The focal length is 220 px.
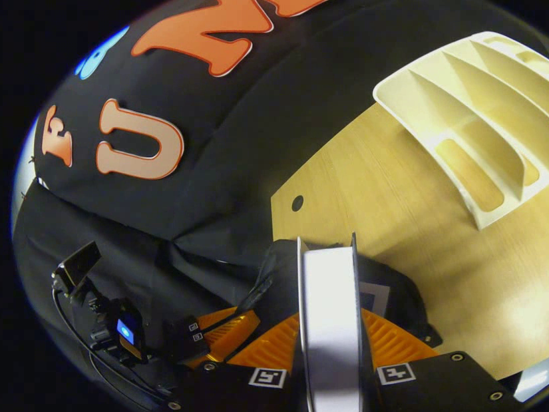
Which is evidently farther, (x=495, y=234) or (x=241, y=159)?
(x=241, y=159)

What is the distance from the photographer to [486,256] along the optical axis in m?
0.183

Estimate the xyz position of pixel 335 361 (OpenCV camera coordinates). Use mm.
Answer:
(26, 92, 80)

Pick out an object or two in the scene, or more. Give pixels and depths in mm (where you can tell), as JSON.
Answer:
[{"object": "cream bookshelf", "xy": [496, 124]}, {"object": "bag", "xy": [395, 297], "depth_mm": 251}, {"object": "light wooden table", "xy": [401, 198], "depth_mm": 336}]

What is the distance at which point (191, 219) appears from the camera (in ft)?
2.596

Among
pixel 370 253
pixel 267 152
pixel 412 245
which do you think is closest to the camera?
pixel 412 245

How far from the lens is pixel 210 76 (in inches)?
14.07

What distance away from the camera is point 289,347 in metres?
0.086

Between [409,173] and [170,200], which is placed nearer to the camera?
[409,173]

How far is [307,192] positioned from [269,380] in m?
0.566

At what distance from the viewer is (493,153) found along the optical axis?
0.194 m

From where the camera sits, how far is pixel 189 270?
65.4 centimetres

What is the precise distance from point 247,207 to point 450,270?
0.686 m

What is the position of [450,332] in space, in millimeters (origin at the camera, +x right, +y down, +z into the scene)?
(254, 218, 183)

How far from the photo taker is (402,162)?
0.357 m

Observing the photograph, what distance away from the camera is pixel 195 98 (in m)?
0.398

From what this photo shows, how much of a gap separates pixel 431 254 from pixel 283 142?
47.0 cm

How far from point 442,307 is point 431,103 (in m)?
0.374
